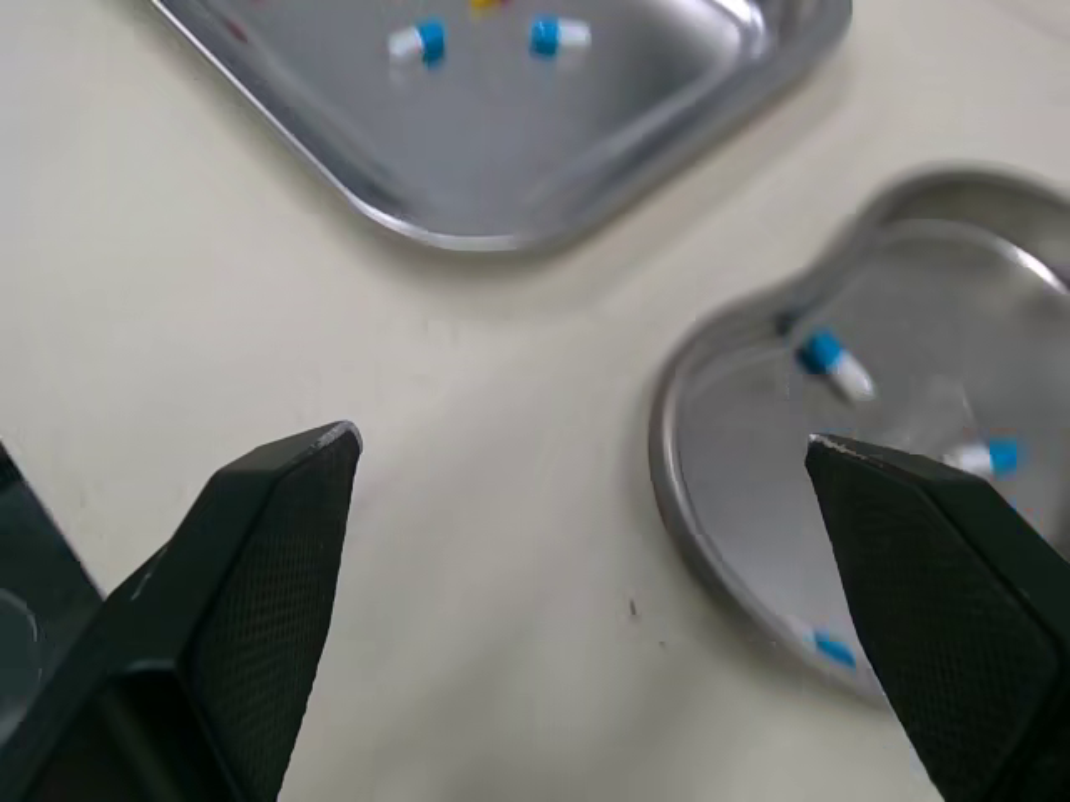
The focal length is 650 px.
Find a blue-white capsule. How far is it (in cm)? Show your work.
Position in the image: (823, 355)
Endpoints: (808, 340), (868, 400)
Apparent size = sqrt((868 - 808)^2 + (400 - 340)^2) = 85 px
Actual size: about 2.4 cm
Distance from the camera = focal length * actual size / apparent size = 650 * 2.4 / 85 = 18.4 cm
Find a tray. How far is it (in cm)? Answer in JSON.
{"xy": [499, 149], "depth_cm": 21.2}
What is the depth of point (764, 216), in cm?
20.8
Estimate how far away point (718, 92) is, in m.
0.234
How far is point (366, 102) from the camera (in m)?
0.215
